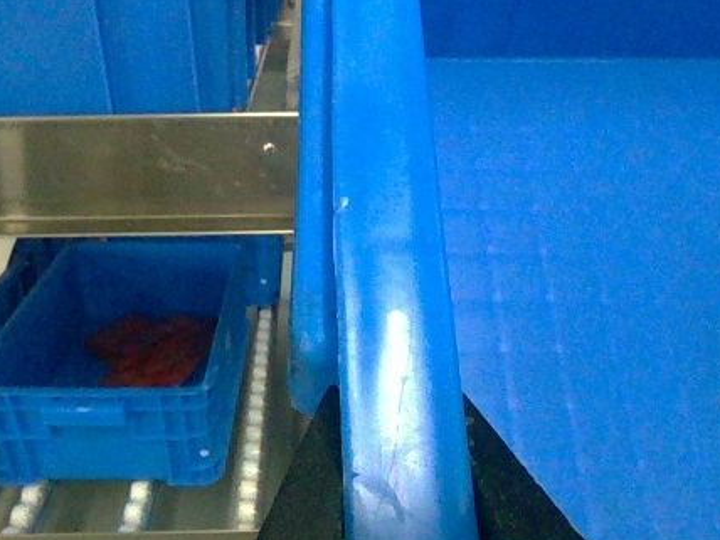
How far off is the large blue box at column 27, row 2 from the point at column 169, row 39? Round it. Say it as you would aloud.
ten centimetres

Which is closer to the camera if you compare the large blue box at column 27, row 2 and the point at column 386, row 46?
the point at column 386, row 46

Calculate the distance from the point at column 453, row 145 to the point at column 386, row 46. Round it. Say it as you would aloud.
nineteen centimetres

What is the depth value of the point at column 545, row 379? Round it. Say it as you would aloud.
twenty-five centimetres

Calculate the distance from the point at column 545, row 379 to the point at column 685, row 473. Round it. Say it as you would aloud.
five centimetres

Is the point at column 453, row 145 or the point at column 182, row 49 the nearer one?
the point at column 453, row 145

